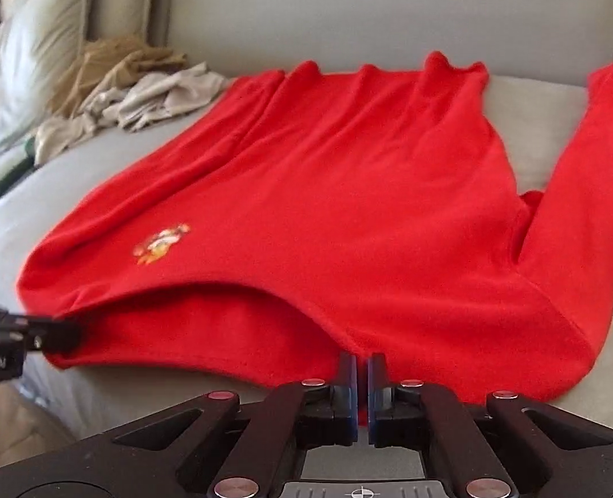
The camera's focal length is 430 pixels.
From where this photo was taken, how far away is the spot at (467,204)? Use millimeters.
approximately 274 millimeters

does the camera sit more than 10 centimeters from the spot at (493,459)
nope

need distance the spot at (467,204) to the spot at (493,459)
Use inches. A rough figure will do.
approximately 9 inches

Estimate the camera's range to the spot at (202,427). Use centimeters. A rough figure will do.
approximately 7 centimeters

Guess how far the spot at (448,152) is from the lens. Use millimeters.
approximately 368 millimeters

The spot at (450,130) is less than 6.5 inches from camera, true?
nope

